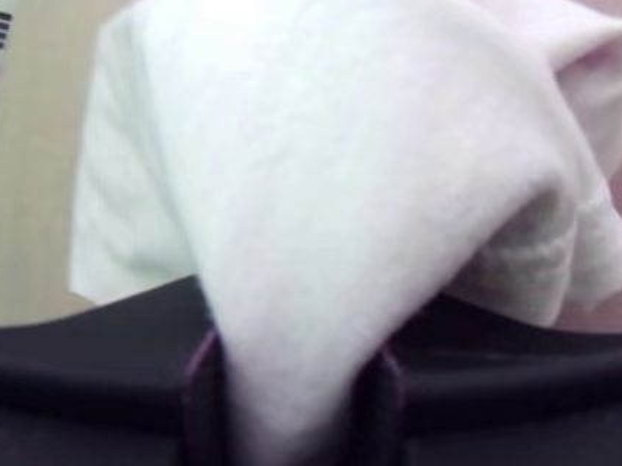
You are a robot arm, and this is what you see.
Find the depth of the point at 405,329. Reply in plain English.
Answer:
About 6.3 centimetres from the camera.
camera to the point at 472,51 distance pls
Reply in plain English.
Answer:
I'd say 6.4 centimetres.
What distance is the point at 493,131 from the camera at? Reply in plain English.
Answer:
Looks like 6.4 centimetres.
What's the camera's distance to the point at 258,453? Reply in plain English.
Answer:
6.7 centimetres.
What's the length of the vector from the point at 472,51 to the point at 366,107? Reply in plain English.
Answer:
Looks like 1.7 centimetres.
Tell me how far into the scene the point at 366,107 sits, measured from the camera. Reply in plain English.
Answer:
About 6.6 centimetres from the camera.
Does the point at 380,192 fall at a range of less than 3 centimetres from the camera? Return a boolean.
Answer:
false
